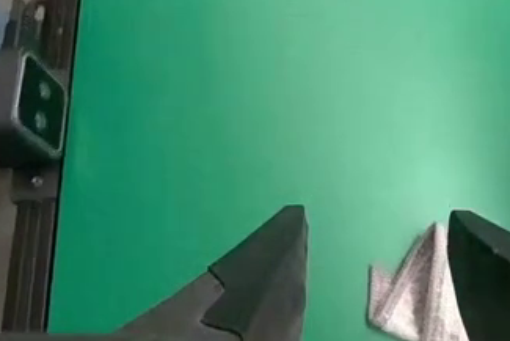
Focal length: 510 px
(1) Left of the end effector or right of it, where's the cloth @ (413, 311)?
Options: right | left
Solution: right
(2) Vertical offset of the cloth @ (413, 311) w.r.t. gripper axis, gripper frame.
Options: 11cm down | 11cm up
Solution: 11cm down
